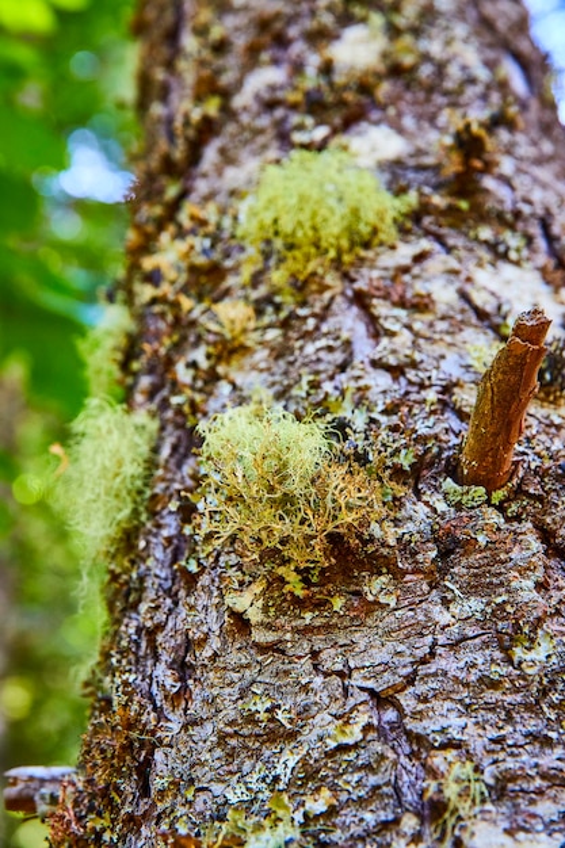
Q: What width must the gripper clear to close on the wooden twig at (503, 404)?
A: 1.4 cm, roughly.
Q: What width must the gripper clear to close on the green moss clump at (281, 489)?
A: 5.6 cm, roughly.
Q: Check the length of the hanging moss at (317, 214).
A: I'd say 6.5 cm.
Q: Between the hanging moss at (317, 214) and the wooden twig at (503, 404), what's closest to the camera?
A: Should be the wooden twig.
